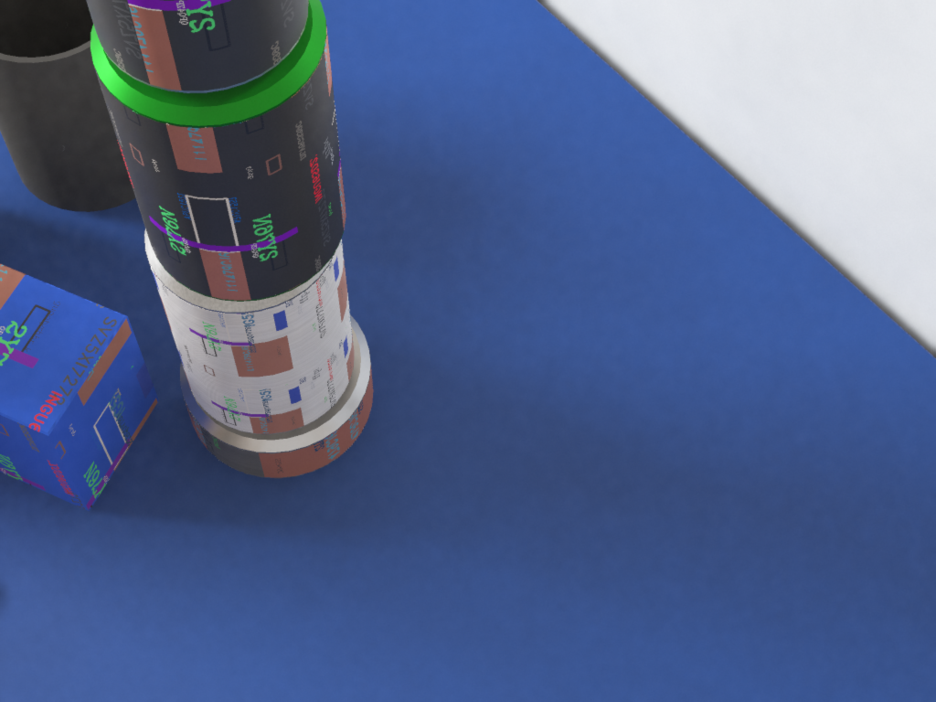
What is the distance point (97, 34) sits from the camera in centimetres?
44.3

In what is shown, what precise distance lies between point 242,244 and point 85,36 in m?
0.285

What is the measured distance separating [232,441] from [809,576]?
10.19 inches

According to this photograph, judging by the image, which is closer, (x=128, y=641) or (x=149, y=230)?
(x=149, y=230)

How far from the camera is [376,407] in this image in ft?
2.220

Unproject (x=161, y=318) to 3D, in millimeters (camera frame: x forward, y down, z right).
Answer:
(699, -16, -147)

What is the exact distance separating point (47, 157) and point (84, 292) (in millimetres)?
67

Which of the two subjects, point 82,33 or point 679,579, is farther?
point 82,33

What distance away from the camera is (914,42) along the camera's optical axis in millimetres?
595

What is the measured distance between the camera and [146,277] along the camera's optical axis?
0.710m

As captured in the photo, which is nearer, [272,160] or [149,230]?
[272,160]

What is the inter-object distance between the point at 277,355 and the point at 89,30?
25.2 cm

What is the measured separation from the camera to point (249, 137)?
45.0cm

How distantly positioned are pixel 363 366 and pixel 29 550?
0.548 feet

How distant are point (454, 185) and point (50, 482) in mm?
248

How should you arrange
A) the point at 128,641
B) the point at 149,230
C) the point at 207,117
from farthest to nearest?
the point at 128,641, the point at 149,230, the point at 207,117

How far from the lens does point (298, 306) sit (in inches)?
21.56

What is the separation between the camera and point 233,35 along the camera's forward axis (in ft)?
1.376

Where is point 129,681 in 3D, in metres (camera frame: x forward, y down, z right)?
(0.611, 0.139, -0.142)

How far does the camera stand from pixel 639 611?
630mm

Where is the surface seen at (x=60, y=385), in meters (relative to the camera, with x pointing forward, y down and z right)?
(0.592, 0.014, -0.166)

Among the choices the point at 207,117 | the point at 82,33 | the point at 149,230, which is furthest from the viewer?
the point at 82,33

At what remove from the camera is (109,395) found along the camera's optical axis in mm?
622
